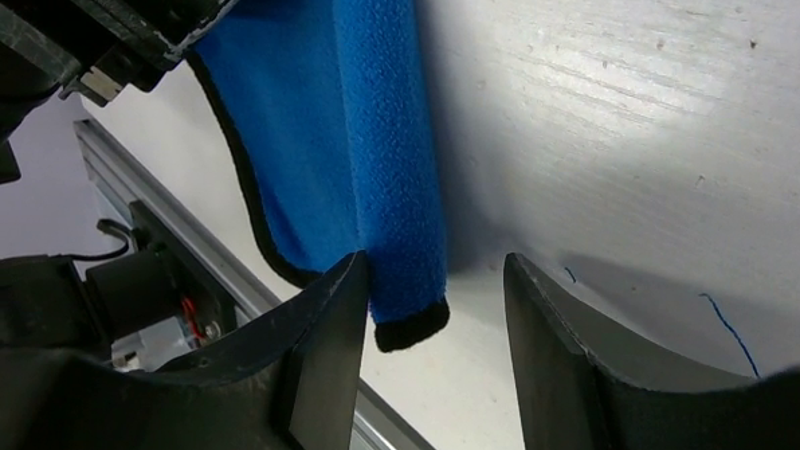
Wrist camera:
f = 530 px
To be level with the blue towel seen at column 309, row 71, the gripper must still advance 7.8 centimeters.
Aligning the TCP with the blue towel seen at column 309, row 71 requires a shift to the left.
